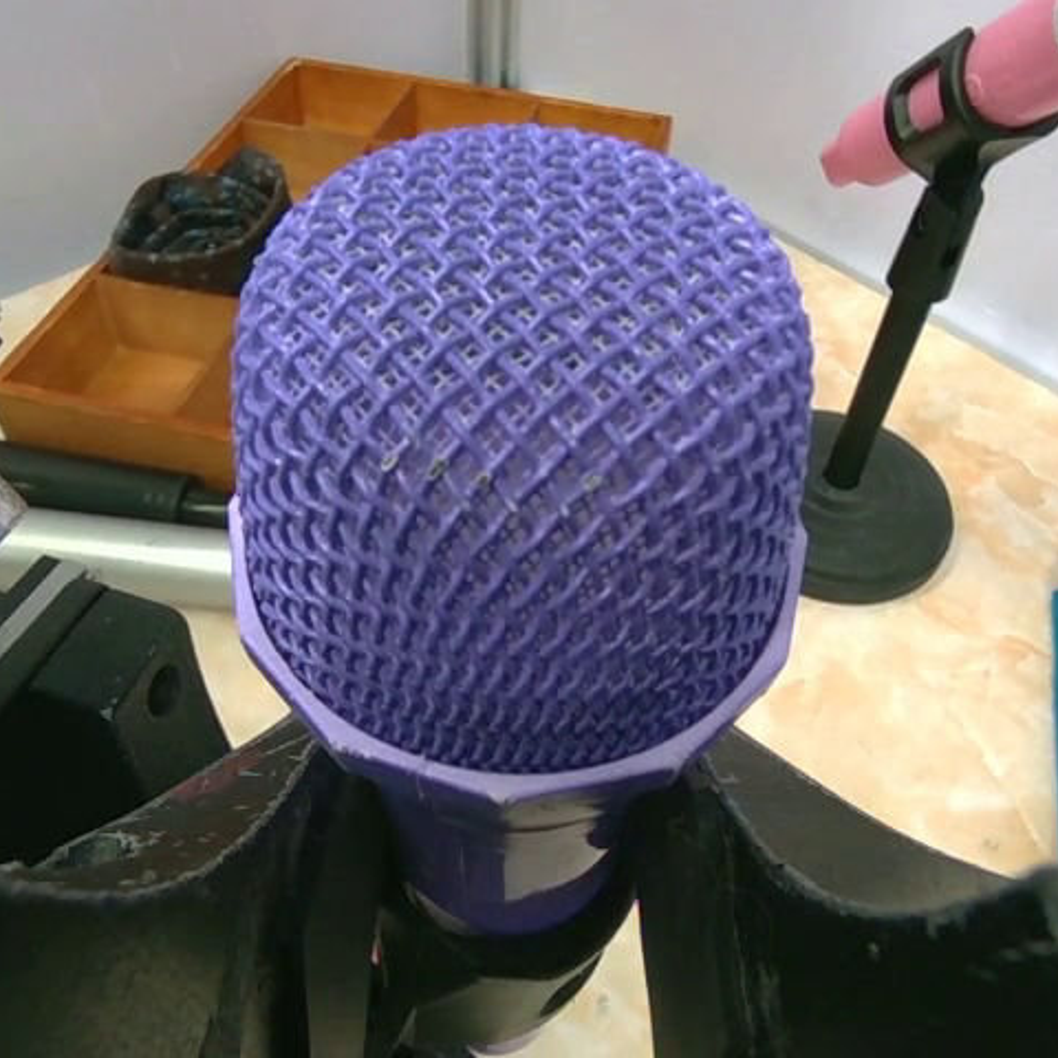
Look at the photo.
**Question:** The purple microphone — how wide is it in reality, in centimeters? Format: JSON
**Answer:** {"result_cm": 4.7}

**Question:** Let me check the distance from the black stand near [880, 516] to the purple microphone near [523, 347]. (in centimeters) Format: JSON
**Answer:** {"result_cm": 37.9}

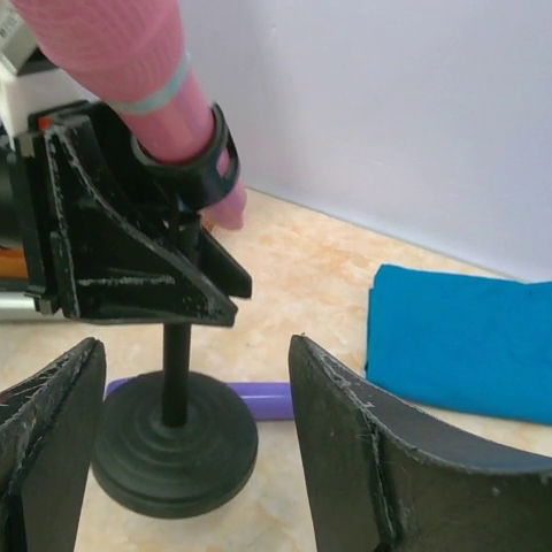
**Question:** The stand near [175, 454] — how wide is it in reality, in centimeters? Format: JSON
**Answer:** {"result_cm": 10.7}

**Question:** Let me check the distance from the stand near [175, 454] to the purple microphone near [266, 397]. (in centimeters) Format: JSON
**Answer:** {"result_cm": 16.0}

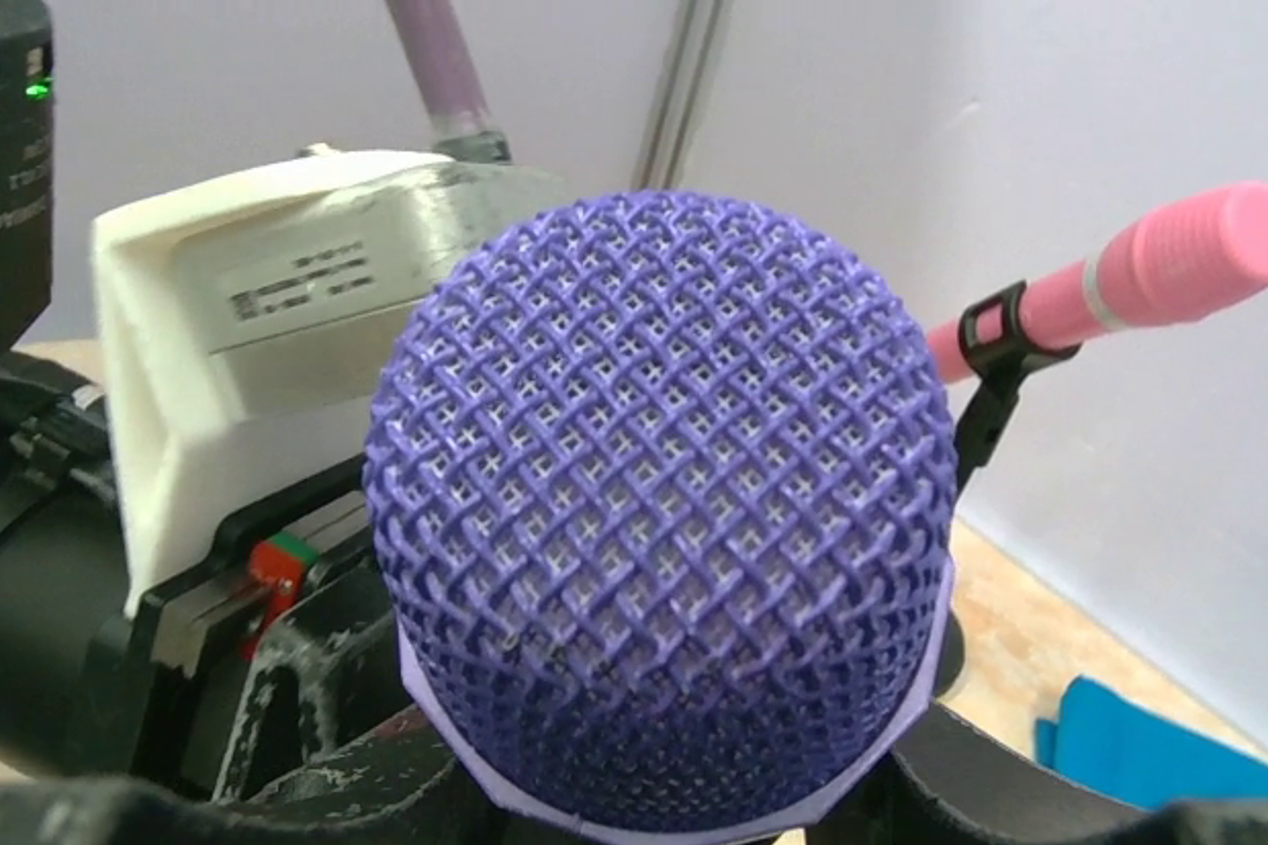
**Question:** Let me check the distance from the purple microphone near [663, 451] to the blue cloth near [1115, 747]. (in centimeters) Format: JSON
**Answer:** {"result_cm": 47.7}

